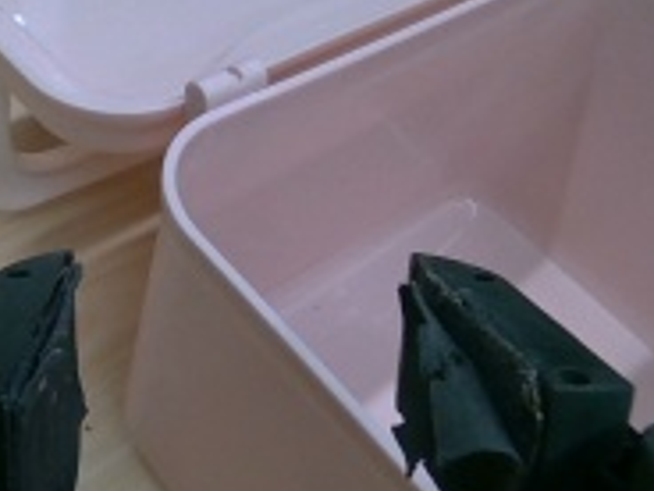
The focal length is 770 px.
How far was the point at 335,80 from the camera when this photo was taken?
0.21 metres

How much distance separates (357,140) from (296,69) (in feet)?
0.16

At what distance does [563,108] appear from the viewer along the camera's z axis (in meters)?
0.33

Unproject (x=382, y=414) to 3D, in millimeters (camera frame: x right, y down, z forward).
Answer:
(19, 63, 292)

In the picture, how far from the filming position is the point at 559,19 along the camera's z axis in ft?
0.96

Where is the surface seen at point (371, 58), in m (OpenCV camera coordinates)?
(0.011, -0.050, 0.217)

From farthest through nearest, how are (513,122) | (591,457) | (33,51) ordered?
(513,122) > (33,51) > (591,457)

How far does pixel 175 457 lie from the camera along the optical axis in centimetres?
22.2

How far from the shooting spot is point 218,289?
6.29 inches

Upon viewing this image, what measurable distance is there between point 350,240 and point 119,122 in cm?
14.7

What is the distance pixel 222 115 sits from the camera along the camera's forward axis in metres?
0.18

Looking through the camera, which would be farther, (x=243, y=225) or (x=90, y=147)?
(x=243, y=225)

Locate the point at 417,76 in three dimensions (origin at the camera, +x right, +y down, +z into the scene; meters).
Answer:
(0.026, -0.052, 0.249)

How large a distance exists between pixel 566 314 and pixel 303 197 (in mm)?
151

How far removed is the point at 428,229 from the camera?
1.165ft

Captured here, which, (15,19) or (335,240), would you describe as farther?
(335,240)

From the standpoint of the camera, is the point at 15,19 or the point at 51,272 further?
the point at 15,19

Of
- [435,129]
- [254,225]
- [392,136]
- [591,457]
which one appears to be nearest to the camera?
[591,457]

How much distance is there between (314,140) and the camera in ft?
0.75

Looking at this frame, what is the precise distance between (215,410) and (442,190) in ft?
0.62

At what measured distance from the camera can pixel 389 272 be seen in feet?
1.10

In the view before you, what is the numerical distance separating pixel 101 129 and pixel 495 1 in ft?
0.43

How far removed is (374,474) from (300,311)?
0.16m
